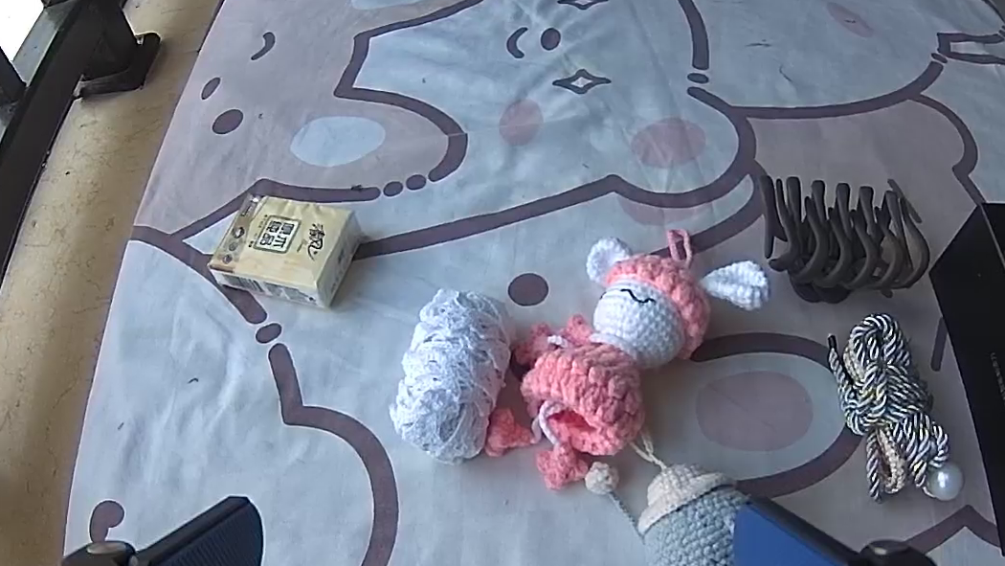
Query: If someone who confuses left with right were asked to point at the object on the left here, which would they point at, the tissue pack or the grey crochet acorn?
Result: the grey crochet acorn
Query: Does a band rising from the image's bottom edge touch the grey crochet acorn before it touches the pink crochet doll?
Result: yes
Query: If the gripper were lined up over the white yarn ball but meant to reach the tissue pack, which way should it shift in the image, left or right?
Result: left
Query: Drawing a vertical divider line midway between the white yarn ball and the pink crochet doll, which side of it is the white yarn ball on, right or left?
Result: left
Query: If y grows downward from the top of the photo, does the tissue pack have a bigger y than the pink crochet doll?
Result: no
Query: Was the camera aimed too far right to have the grey crochet acorn centred?
Result: no
